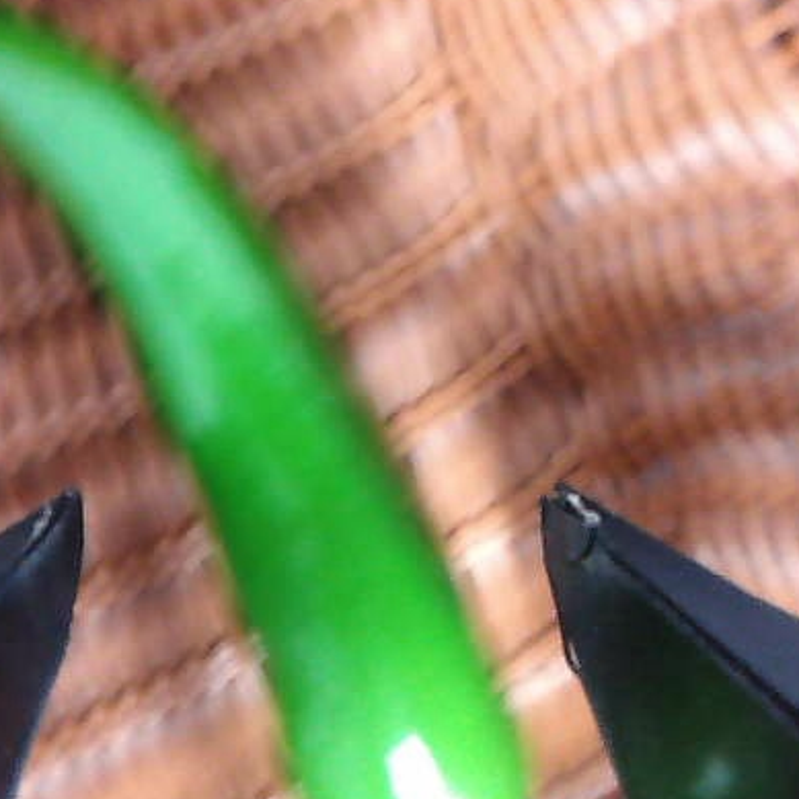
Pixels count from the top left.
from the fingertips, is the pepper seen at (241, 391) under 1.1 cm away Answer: No.
